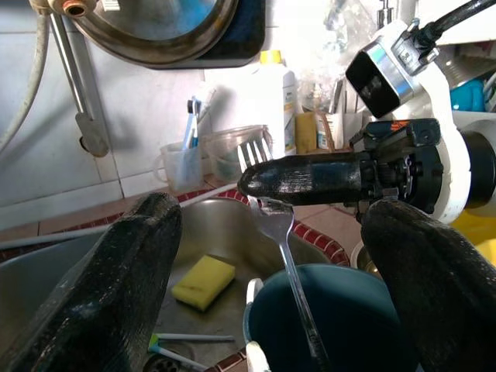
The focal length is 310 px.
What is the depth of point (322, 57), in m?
0.667
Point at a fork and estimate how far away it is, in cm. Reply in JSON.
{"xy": [274, 216], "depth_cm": 18.8}
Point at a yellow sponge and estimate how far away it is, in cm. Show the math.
Location: (211, 275)
Edges: (185, 302), (222, 261)
Apparent size = √((222 - 185)² + (302 - 261)²) = 55 px
Real size ≈ 9.3 cm
Distance from the camera = focal length × real size / apparent size = 310 × 9.3 / 55 = 52.4 cm
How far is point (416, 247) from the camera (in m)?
0.075
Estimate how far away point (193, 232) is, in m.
0.555
